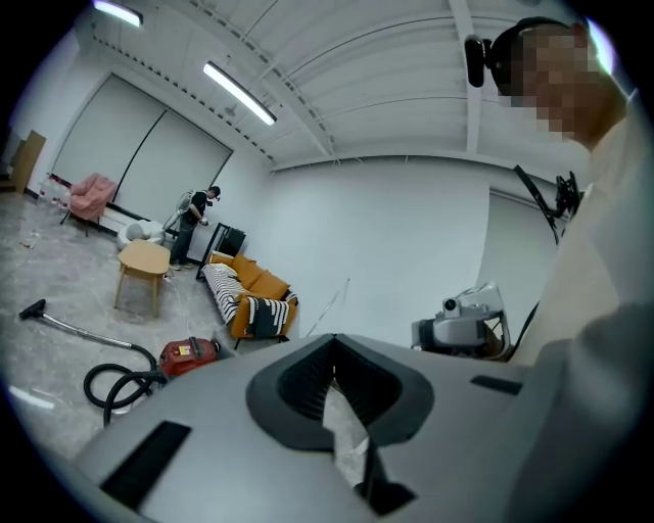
Point (325,188) lies at roughly 2.24m from the camera.
The vector from point (239,277) to point (447,284) has a length of 2.59m.
The estimated depth of point (251,223) from the camera is 3.19m.
